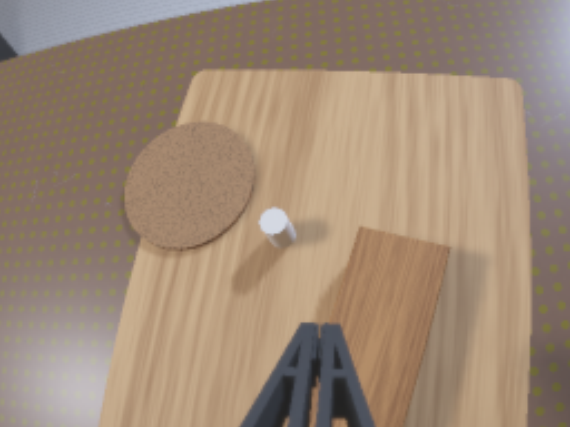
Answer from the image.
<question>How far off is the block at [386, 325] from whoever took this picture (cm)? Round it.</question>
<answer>24</answer>
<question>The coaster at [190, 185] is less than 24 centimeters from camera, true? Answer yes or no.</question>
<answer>no</answer>
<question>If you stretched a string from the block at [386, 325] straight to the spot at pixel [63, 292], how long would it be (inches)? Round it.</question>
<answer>8</answer>
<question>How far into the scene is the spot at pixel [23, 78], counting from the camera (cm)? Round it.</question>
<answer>42</answer>
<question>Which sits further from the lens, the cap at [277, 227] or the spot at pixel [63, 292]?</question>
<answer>spot at pixel [63, 292]</answer>
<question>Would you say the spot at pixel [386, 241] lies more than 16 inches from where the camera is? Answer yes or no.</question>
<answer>no</answer>
